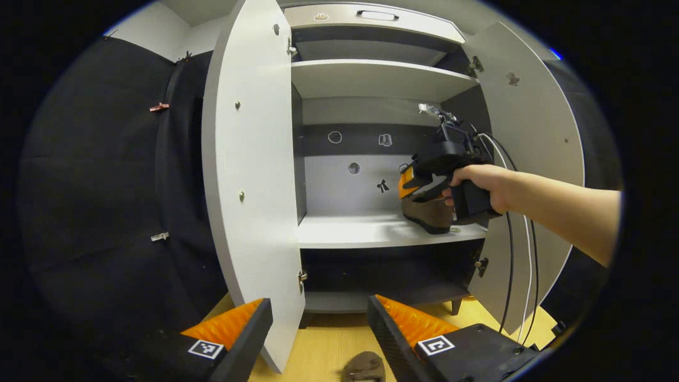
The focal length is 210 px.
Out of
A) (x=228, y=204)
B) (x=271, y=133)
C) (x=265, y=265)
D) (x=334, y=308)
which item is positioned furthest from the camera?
(x=334, y=308)

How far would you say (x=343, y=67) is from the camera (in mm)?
400

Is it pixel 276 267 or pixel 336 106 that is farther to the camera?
pixel 336 106

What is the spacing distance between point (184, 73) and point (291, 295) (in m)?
1.287

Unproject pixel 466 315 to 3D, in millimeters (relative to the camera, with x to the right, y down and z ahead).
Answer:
(419, 421, 420)

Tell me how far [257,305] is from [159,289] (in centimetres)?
94.1

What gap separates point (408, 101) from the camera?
0.617 m

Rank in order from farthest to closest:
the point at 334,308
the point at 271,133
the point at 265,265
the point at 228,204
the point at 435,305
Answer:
the point at 435,305 > the point at 334,308 > the point at 271,133 > the point at 265,265 > the point at 228,204

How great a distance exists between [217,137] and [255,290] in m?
0.180

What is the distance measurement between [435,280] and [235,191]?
1.902ft

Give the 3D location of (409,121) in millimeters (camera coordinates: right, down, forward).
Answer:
(242, -268, 629)

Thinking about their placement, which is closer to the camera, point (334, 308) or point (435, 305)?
point (334, 308)

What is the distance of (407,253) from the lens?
0.667m

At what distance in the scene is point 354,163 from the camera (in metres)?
0.643

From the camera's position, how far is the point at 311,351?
0.355 m

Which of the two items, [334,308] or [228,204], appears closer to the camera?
[228,204]

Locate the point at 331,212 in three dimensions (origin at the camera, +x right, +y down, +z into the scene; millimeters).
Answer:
(-26, 78, 643)

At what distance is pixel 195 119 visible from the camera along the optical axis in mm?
749

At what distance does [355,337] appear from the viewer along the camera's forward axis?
41.0cm

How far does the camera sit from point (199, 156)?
0.773m

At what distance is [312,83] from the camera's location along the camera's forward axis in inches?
19.14

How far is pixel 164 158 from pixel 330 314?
102.1 cm

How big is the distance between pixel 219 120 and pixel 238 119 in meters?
0.034
